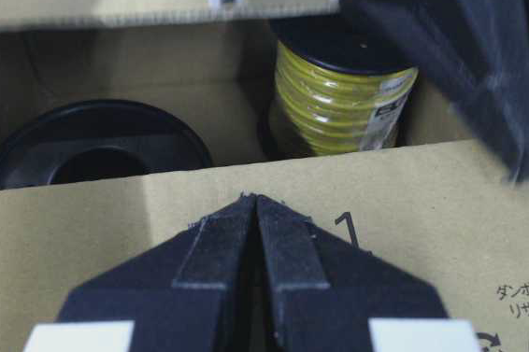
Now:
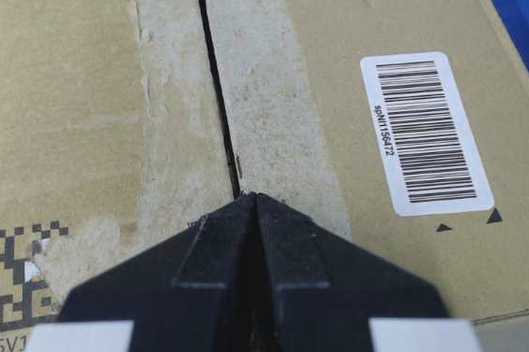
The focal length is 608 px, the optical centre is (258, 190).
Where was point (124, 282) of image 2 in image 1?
on the gripper
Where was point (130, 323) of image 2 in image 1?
on the gripper
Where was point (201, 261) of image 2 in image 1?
on the gripper
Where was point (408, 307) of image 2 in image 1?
on the gripper
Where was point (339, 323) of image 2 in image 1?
on the gripper
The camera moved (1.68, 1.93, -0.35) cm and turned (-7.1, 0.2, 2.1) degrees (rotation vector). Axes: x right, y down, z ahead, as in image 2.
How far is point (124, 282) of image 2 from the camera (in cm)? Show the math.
In image 1: it moves with the camera, so can't triangulate
Estimated depth ≈ 10.1 cm
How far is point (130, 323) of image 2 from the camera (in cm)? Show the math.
In image 1: it moves with the camera, so can't triangulate
Estimated depth ≈ 8.6 cm
